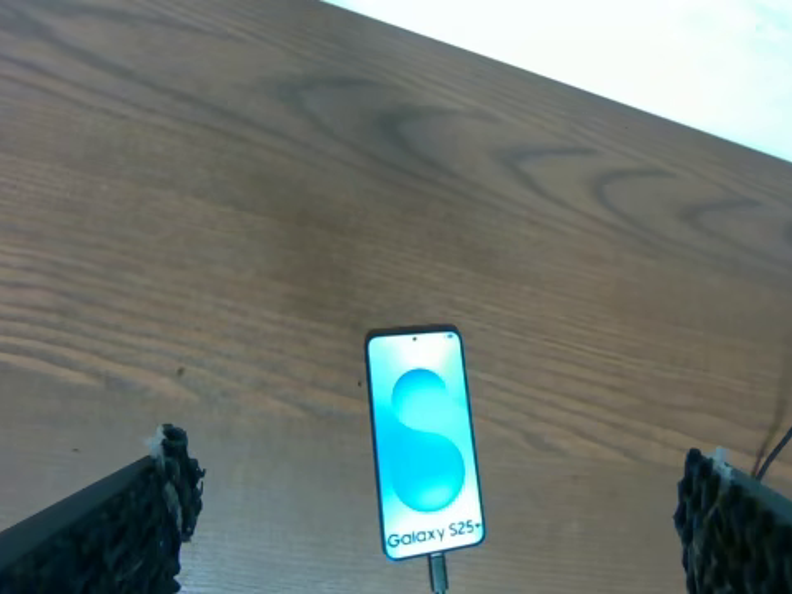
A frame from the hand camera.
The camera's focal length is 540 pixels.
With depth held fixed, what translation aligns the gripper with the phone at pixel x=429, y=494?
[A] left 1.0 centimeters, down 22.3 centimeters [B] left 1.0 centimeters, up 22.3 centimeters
[A]
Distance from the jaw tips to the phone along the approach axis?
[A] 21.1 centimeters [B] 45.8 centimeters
[A]
